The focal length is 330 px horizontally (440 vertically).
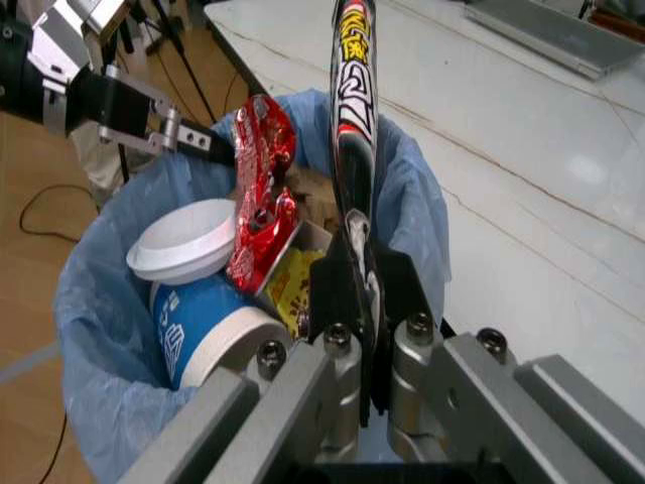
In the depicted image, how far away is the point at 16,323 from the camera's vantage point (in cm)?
116.0

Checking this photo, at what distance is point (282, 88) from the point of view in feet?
1.672

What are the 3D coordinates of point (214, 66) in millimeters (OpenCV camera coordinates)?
(-703, -895, 2170)

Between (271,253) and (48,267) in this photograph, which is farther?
(48,267)

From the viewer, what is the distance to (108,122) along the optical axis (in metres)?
0.240

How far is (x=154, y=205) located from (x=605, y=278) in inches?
16.41

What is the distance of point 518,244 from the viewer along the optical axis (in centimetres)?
33.1

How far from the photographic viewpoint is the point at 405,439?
97 mm

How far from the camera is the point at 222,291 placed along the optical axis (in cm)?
21.4

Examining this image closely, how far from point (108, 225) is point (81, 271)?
0.033 m

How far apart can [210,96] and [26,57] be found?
73.90 inches

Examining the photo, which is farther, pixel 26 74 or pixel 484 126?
pixel 484 126

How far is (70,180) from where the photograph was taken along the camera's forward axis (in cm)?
157.7

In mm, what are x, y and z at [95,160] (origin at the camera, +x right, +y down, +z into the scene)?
(-943, -261, 1355)

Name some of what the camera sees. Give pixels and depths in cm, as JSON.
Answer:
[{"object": "long black-and-yellow wrapper", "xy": [353, 112], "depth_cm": 13.8}]

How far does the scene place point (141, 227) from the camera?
255 millimetres

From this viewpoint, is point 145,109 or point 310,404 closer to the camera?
point 310,404

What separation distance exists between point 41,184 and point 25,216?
17.1cm
